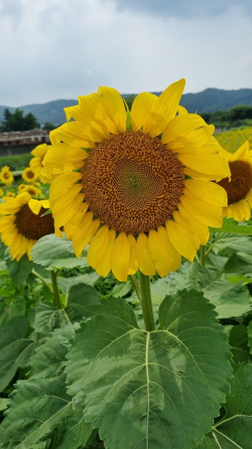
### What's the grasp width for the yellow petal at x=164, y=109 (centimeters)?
2.3 centimeters

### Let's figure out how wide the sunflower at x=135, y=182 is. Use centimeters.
Something like 19.8 centimeters.

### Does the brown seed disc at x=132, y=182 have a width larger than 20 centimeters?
no

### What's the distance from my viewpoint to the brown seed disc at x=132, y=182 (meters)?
Looks like 0.427 meters.

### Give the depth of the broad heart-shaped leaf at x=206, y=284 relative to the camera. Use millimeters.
Maybe 597 millimeters.

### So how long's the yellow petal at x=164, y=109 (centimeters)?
6.0 centimeters end to end.

